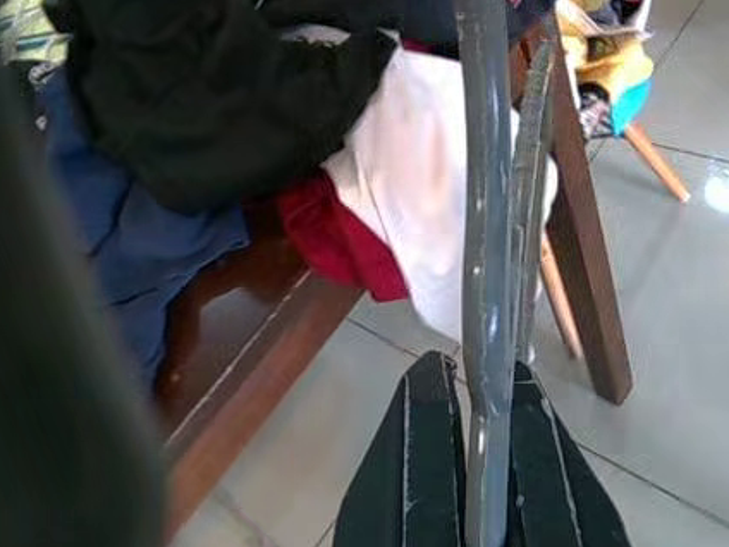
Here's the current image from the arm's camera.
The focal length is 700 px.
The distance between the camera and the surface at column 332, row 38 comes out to 399 mm.
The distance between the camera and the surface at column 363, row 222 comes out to 401 mm.
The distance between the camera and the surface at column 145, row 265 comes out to 469 mm.
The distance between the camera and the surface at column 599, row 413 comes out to 1071 mm.
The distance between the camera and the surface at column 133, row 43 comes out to 430 mm.
